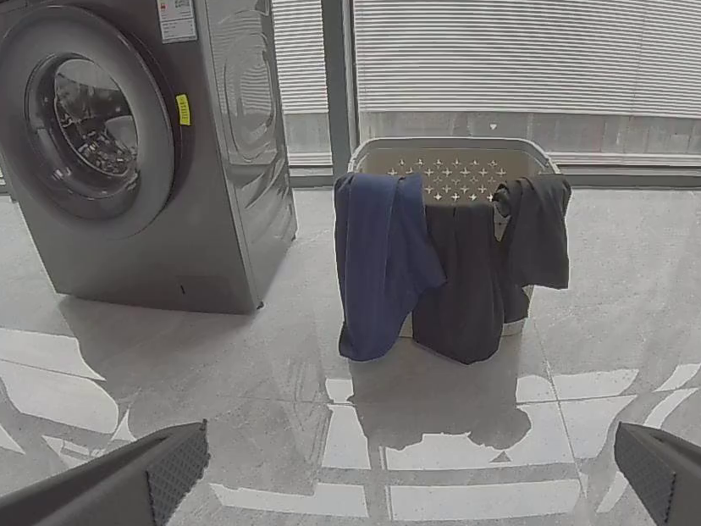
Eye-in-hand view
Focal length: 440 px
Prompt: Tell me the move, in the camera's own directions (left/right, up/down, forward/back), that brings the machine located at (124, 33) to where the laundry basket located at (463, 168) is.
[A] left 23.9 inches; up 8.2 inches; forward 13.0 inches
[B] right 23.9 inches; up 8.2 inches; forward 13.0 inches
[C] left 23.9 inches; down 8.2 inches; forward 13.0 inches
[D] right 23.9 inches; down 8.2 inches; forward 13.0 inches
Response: [D] right 23.9 inches; down 8.2 inches; forward 13.0 inches

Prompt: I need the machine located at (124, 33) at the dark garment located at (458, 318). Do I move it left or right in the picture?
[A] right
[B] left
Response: [A] right

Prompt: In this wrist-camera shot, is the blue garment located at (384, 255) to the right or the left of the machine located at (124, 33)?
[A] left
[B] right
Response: [B] right

